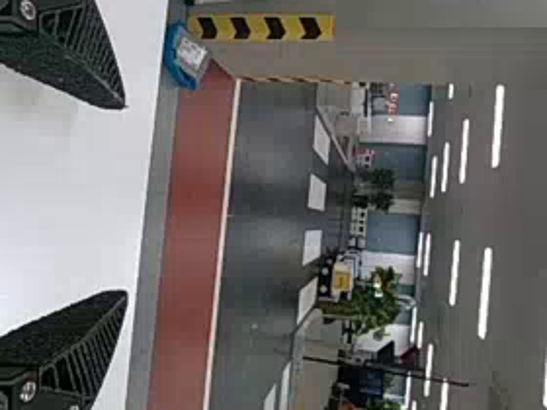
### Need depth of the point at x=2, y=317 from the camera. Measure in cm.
Estimated at 37.0cm.

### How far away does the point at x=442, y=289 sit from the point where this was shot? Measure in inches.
366.7in or so.

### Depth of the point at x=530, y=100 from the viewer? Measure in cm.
Roughly 468.4cm from the viewpoint.

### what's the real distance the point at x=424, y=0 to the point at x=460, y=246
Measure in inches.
Just about 266.5in.

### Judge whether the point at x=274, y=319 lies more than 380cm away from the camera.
Yes

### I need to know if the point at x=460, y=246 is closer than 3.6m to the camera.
No

